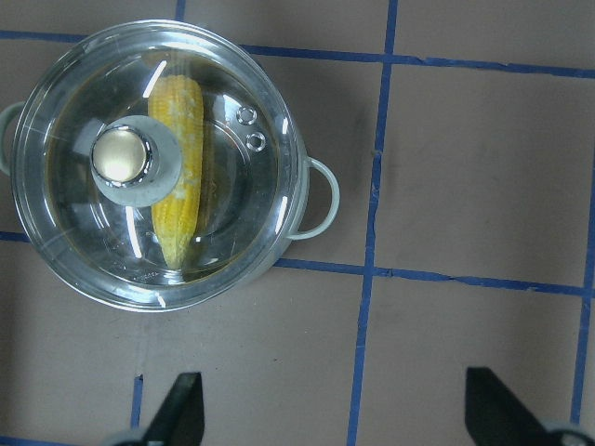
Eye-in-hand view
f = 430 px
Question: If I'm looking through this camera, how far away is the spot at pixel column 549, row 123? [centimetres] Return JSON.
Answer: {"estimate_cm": 47.0}

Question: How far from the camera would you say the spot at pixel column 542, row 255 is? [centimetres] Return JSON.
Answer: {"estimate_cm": 46.8}

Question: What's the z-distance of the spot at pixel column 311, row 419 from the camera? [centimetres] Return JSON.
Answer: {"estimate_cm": 47.8}

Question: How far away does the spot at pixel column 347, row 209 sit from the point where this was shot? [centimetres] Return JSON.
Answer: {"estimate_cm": 48.1}

